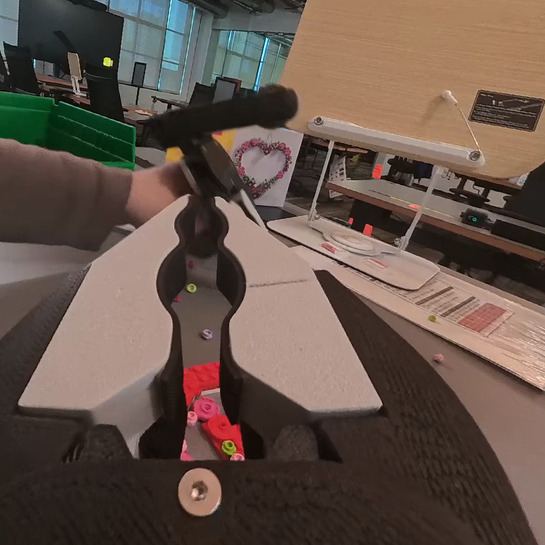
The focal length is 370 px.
Judging from the image, how far is point (91, 352) from point (395, 314)?
[A] 39 centimetres
[B] 77 centimetres
=> [A] 39 centimetres
camera distance: point (39, 507) less than point (91, 352)?
[A] Yes
[B] No
=> [A] Yes
Where along the depth axis is point (395, 314), counting from the camera?
[A] 21 centimetres
[B] 43 centimetres
[C] 87 centimetres
[D] 10 centimetres
=> [B] 43 centimetres
Which of point (81, 78) and point (438, 6) is at the greater distance from the camera?
[A] point (81, 78)
[B] point (438, 6)
=> [A] point (81, 78)
Measure how far point (438, 6) and point (345, 422) are from each other.
[A] 130 centimetres
[B] 60 centimetres
=> [B] 60 centimetres
